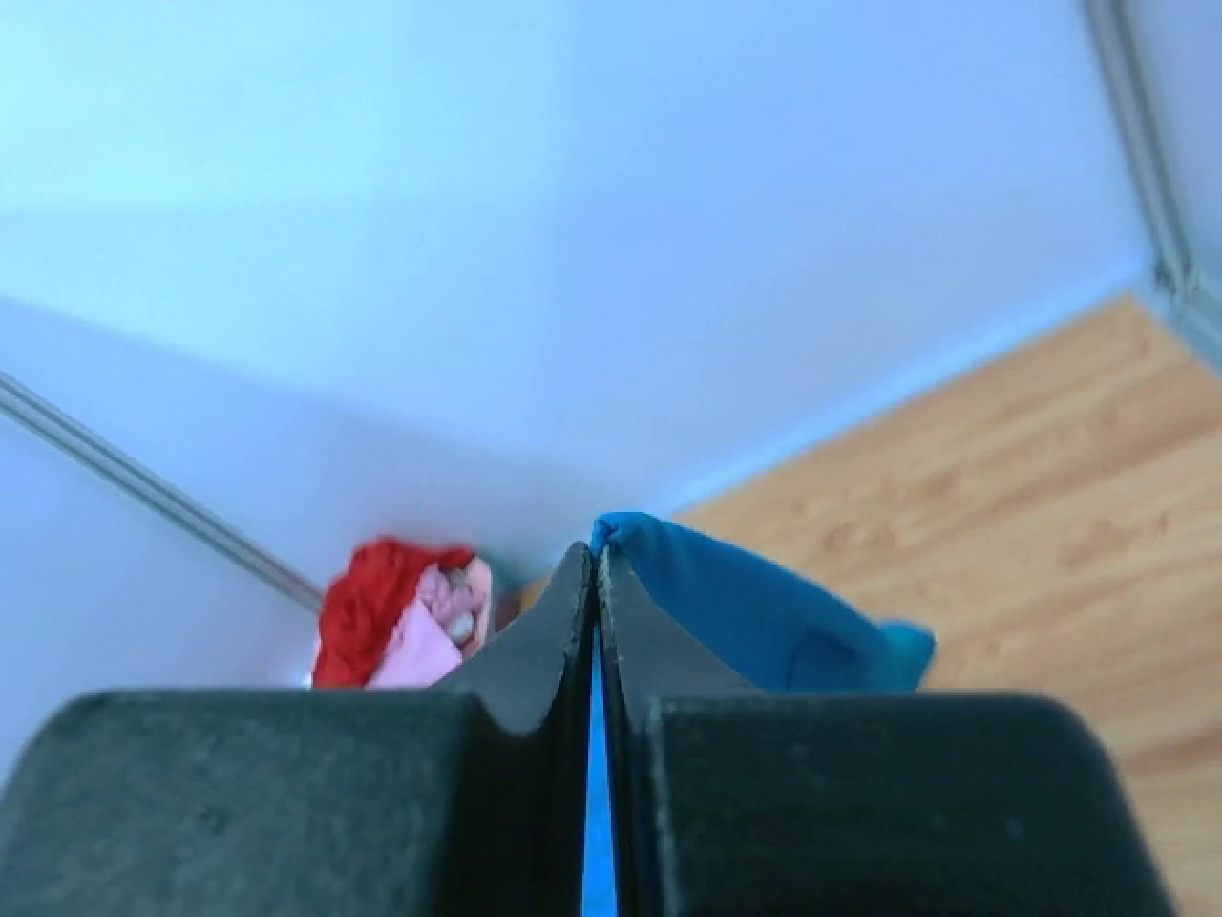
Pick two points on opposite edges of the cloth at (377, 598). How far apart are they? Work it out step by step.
Actual size ≈ 22.3 cm
Opposite edges: (314, 672), (422, 546)
Size in pixels = sqrt((422 - 314)^2 + (672 - 546)^2) = 166 px
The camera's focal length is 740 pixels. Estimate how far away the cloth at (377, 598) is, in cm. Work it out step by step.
Distance = focal length * actual size / size in pixels = 740 * 22.3 / 166 = 99.4 cm
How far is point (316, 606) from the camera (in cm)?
115.5
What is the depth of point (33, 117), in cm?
71.9
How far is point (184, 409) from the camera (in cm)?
95.1
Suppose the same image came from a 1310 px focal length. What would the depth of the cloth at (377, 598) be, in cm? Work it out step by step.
Distance = focal length * actual size / size in pixels = 1310 * 22.3 / 166 = 176.0 cm
